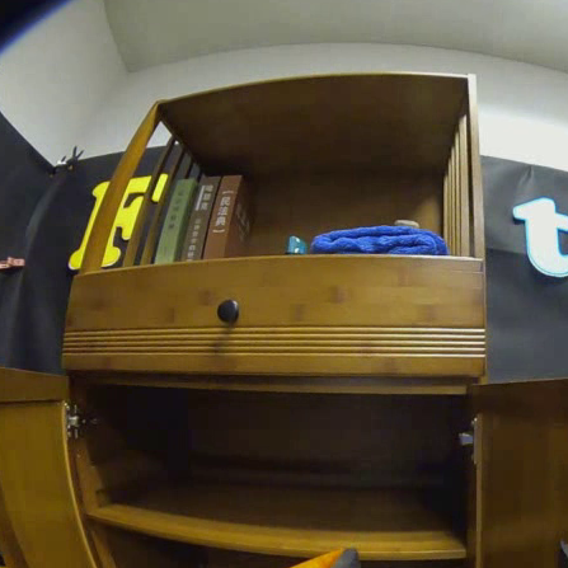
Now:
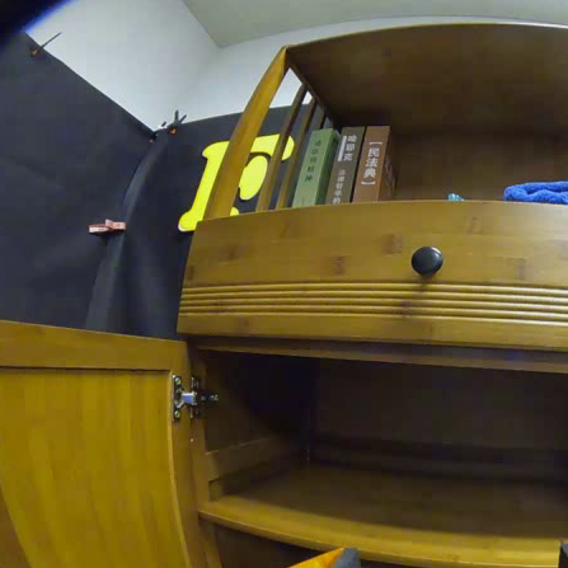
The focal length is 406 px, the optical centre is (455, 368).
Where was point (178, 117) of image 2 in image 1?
[76, 153]
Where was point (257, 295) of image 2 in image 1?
[117, 339]
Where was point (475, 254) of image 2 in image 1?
[266, 303]
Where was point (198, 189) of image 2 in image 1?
[86, 229]
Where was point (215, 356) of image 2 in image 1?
[91, 387]
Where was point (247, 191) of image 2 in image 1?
[126, 231]
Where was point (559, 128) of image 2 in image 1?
[398, 167]
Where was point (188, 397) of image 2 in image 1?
[73, 420]
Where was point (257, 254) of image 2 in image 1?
[115, 305]
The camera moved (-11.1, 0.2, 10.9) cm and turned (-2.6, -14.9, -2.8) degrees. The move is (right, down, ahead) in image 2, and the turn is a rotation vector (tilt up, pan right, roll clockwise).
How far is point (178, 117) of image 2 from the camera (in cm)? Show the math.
Match in image 1: (76, 153)
Lens distortion: too large to triangulate
Depth ≈ 82.4 cm
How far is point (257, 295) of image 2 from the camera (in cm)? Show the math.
Match in image 1: (117, 339)
Lens distortion: too large to triangulate
Depth ≈ 35.6 cm
